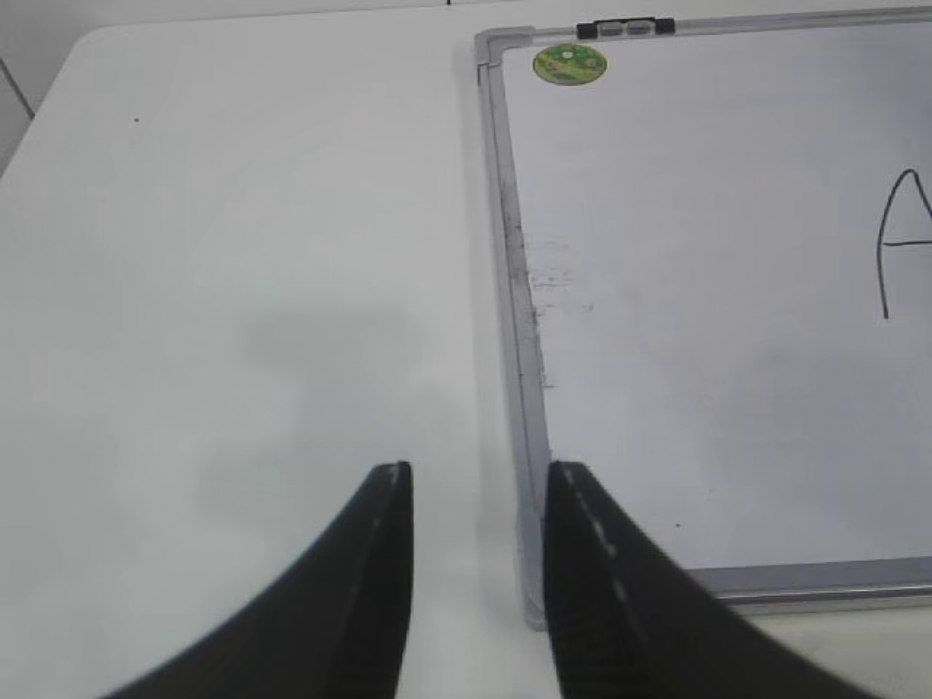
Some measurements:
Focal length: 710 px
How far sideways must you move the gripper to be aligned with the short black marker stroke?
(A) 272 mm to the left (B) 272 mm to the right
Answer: (B)
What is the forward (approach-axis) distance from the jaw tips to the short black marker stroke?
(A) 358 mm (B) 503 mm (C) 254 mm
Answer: (A)
